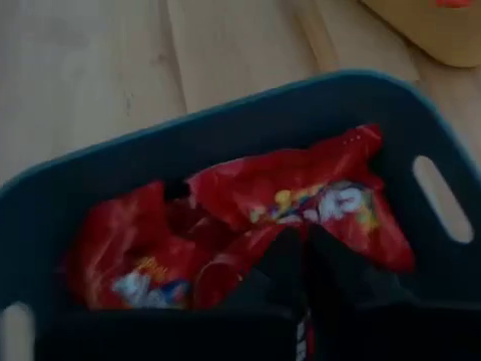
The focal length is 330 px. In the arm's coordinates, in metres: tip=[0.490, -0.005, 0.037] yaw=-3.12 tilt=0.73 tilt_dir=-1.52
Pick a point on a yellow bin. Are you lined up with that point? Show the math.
Yellow bin: pixel (467, 34)
Going straight down, the gripper lands at: (287, 257)
Offset right in the picture ≈ 0.092 m
Offset up in the picture ≈ 0.106 m
Picture right, in the arm's axes = (cos(yaw), sin(yaw)) = (cos(-3.12), sin(-3.12)) = (-1.000, -0.022)
Picture up, in the arm's axes = (-sin(yaw), cos(yaw)) = (0.022, -1.000)
Move = offset right · picture right + offset up · picture up = 0.092 · (-1.000, -0.022) + 0.106 · (0.022, -1.000) = (-0.090, -0.108) m
Target = tip + move = (0.490, -0.005) + (-0.090, -0.108) = (0.400, -0.113) m
Distance to move = √((-0.090)² + (-0.108)²) = 0.141 m
Lined up (within 0.02 m)? 0.141 ≥ 0.02, so no
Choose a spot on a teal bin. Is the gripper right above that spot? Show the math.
Teal bin: pixel (224, 128)
Going straight down, the gripper lands at: (287, 257)
Offset right in the picture ≈ -0.024 m
Offset up in the picture ≈ 0.038 m
Picture right, in the arm's axes = (cos(yaw), sin(yaw)) = (cos(-3.12), sin(-3.12)) = (-1.000, -0.022)
Picture up, in the arm's axes = (-sin(yaw), cos(yaw)) = (0.022, -1.000)
Move = offset right · picture right + offset up · picture up = -0.024 · (-1.000, -0.022) + 0.038 · (0.022, -1.000) = (0.025, -0.037) m
Target = tip + move = (0.490, -0.005) + (0.025, -0.037) = (0.515, -0.042) m
Distance to move = √(0.025² + (-0.037)²) = 0.045 m
Lined up (within 0.02 m)? 0.045 ≥ 0.02, so no
